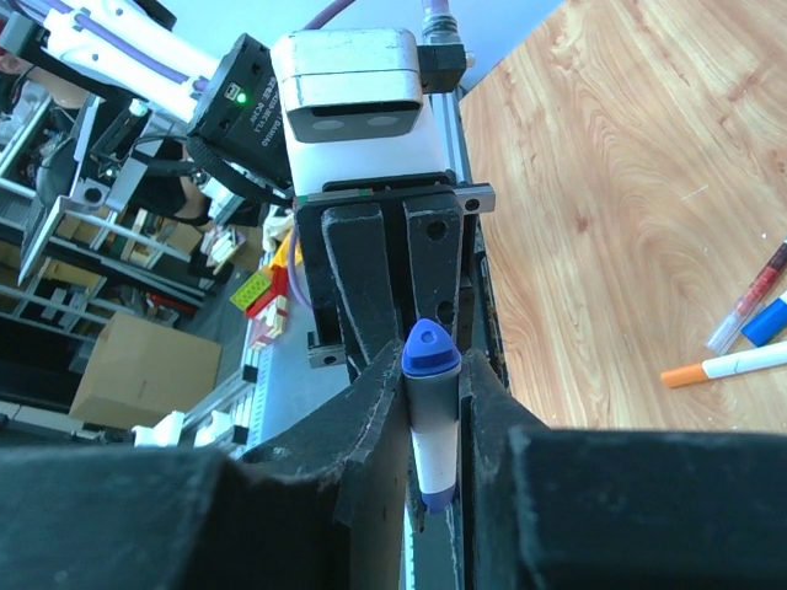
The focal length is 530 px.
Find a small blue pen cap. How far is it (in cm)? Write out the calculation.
Position in the image: (431, 353)
Edge pixels: (405, 347), (455, 347)
Span in the image = 455 - 405 = 50 px
Actual span: about 1.2 cm
Distance from the camera = focal length * actual span / span in the image = 530 * 1.2 / 50 = 12.7 cm
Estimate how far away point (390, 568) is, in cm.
9.5
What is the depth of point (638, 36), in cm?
53.5
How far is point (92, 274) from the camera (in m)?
4.221
